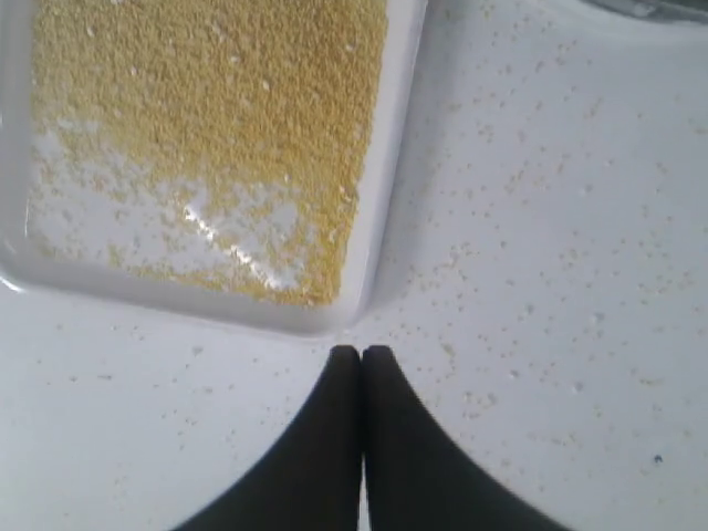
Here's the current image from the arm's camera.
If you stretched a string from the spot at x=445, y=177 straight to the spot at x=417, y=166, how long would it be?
In the real scene, the spot at x=445, y=177 and the spot at x=417, y=166 are separated by 1.4 cm, point to point.
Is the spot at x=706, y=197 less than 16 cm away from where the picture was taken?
No.
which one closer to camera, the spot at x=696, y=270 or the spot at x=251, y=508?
Checking the spot at x=696, y=270 against the spot at x=251, y=508, the one with less depth is the spot at x=251, y=508.
